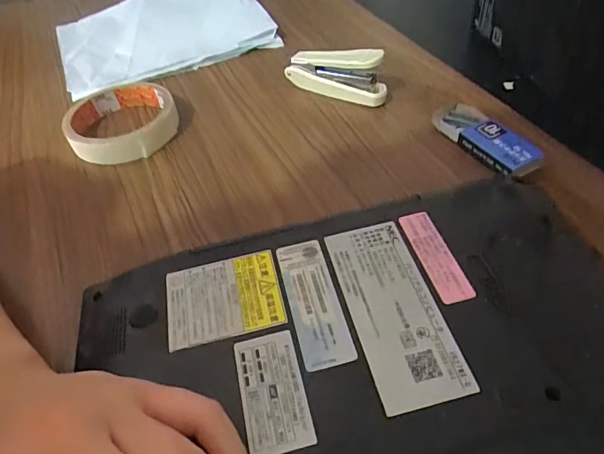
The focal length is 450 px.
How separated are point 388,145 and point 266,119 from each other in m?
0.110

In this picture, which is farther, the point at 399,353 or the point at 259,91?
the point at 259,91

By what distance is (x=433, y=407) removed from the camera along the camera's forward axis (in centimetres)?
17.7

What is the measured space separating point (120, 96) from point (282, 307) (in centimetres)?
29.4

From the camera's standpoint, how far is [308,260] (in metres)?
0.229

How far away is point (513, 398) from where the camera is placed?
0.585 feet

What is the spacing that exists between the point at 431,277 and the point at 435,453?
8.0 cm

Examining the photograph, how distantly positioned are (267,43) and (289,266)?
31.8cm

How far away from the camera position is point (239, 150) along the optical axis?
367 millimetres

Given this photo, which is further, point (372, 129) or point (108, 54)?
point (108, 54)

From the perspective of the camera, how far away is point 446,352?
190 mm

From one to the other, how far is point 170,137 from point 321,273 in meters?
0.218

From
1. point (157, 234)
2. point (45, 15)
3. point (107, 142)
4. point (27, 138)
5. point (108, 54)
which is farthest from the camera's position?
point (45, 15)

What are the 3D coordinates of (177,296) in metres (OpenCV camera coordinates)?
(-0.062, 0.034, 0.222)

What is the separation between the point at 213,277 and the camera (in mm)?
228

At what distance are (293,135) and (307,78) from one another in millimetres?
61

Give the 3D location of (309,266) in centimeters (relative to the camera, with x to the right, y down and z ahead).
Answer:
(0.4, 2.0, 22.7)

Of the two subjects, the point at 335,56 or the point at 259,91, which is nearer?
the point at 335,56

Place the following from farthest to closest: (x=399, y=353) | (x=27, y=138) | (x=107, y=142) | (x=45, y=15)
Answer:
(x=45, y=15)
(x=27, y=138)
(x=107, y=142)
(x=399, y=353)

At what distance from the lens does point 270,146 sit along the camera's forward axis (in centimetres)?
36.9

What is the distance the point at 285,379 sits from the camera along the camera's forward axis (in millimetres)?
190

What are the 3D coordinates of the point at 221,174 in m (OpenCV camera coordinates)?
(-0.062, -0.040, 0.348)

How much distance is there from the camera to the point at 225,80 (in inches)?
17.32
